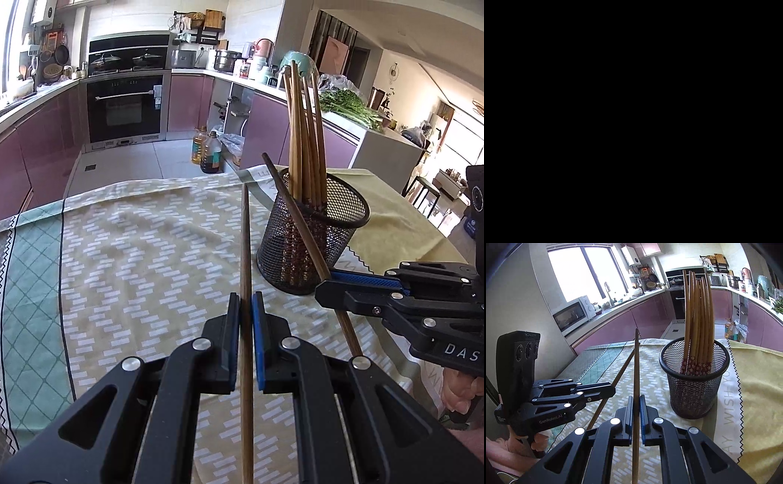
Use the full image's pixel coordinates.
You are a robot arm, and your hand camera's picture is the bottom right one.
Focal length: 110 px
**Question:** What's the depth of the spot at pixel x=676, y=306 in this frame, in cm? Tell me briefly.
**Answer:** Seen from the camera, the spot at pixel x=676, y=306 lies at a depth of 186.0 cm.

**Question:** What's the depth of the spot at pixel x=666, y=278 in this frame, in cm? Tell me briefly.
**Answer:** Seen from the camera, the spot at pixel x=666, y=278 lies at a depth of 182.5 cm.

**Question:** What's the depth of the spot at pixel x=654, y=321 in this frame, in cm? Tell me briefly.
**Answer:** Seen from the camera, the spot at pixel x=654, y=321 lies at a depth of 148.1 cm.

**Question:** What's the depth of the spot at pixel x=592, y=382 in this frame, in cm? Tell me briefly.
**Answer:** Seen from the camera, the spot at pixel x=592, y=382 lies at a depth of 30.7 cm.

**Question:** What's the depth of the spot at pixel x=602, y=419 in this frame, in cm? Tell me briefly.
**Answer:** Seen from the camera, the spot at pixel x=602, y=419 lies at a depth of 20.5 cm.

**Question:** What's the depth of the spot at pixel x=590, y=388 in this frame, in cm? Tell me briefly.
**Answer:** Seen from the camera, the spot at pixel x=590, y=388 lies at a depth of 13.4 cm.

